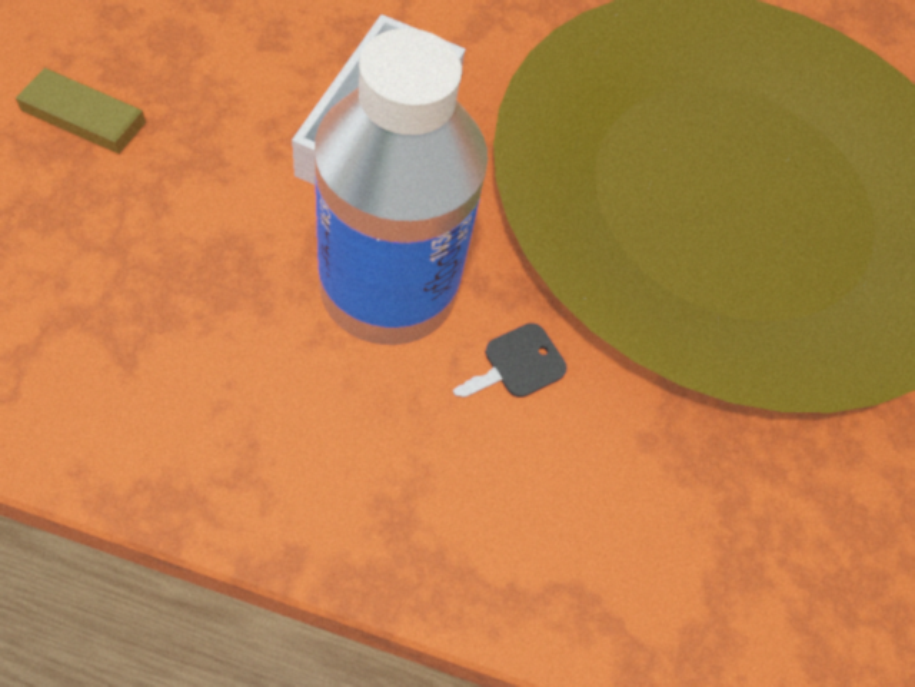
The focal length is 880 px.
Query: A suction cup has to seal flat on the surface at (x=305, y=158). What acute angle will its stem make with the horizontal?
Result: 0°.
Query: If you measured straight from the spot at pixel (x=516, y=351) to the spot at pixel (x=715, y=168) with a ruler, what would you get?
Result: 142mm.
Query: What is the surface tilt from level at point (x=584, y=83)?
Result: 18°.
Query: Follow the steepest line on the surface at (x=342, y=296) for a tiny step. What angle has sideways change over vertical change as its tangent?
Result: 0°.
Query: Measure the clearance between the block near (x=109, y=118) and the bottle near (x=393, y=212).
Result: 102mm.
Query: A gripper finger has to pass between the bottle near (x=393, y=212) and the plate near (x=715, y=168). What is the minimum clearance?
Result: 24mm.
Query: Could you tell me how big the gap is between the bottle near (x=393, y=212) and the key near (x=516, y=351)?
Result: 20mm.
